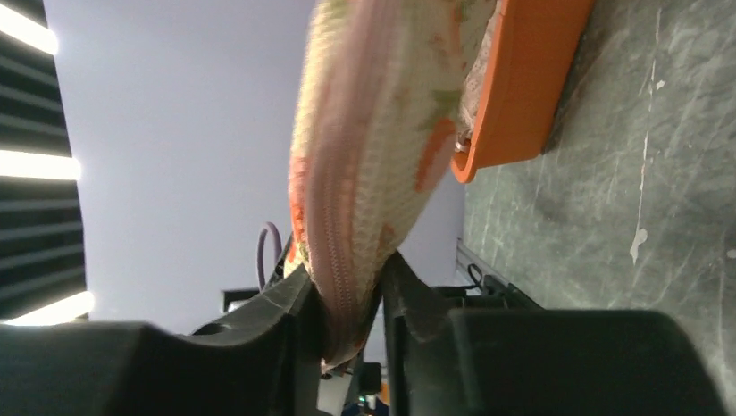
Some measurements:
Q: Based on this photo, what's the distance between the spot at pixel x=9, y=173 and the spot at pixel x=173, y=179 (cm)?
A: Around 208.4cm
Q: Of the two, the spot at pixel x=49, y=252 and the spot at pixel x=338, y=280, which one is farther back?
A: The spot at pixel x=49, y=252
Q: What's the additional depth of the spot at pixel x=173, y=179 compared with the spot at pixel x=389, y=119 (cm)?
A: Around 75.4cm
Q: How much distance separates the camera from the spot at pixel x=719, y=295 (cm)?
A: Around 25.9cm
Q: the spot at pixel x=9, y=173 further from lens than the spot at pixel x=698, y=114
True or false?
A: True
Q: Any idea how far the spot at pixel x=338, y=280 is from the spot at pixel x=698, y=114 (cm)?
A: Around 30.7cm
